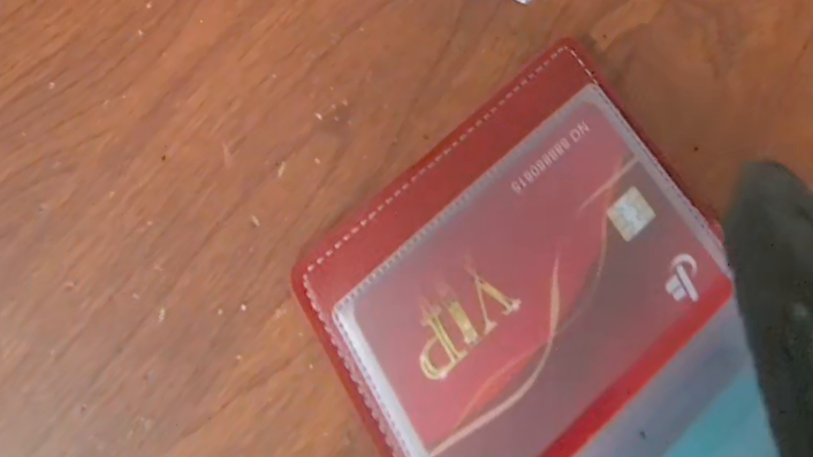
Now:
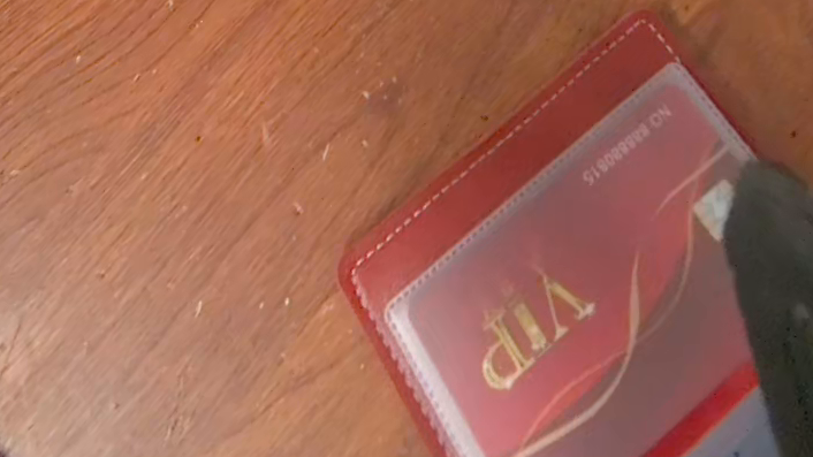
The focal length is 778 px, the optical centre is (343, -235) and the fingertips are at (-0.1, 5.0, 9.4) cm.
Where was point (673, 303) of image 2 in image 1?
[588, 298]
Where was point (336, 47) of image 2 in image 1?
[293, 73]
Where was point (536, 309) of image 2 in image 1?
[468, 306]
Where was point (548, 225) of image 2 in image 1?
[481, 229]
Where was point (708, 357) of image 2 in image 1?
[618, 346]
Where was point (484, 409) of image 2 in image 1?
[421, 399]
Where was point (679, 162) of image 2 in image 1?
[596, 173]
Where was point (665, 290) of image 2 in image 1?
[581, 287]
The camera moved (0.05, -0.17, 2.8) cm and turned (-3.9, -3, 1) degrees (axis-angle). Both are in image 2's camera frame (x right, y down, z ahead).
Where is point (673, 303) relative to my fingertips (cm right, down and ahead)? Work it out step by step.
In image 1: (588, 298)
Lens distortion: small
With the camera's turn undone = (588, 298) rotated by (3.9, 3, -1) degrees = (631, 228)
Shift in y = 228 - 303 = -75 px
Pixels from centre = 228 - (-235) = 463 px
Depth = (focal length * move down - pixels from centre * move ahead) / shift = (778 * (-0.17) - 463 * 2.8) / (-75) = (-132.26 - 1296.4) / (-75) = -1428.66 / (-75) = 19.0 cm
Right of the camera ≈ 8.2 cm
Down from the camera ≈ 12.3 cm
Offset = (right, down, depth) - fingertips = (8.2, 12.3, 19.0) - (-0.1, 5.0, 9.4) = (8.3, 7.3, 9.6) cm
Would the fingertips close on that exact spot? no
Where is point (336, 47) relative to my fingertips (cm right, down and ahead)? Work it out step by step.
In image 1: (293, 73)
Lens distortion: small, but non-square pixels can throw off triangulation
Estimated depth ≈ 22.4 cm
Right of the camera ≈ -0.2 cm
Down from the camera ≈ 7.6 cm
Offset = (right, down, depth) - fingertips = (-0.2, 7.6, 22.4) - (-0.1, 5.0, 9.4) = (-0.1, 2.6, 13.0) cm
Would the fingertips close on that exact spot? no
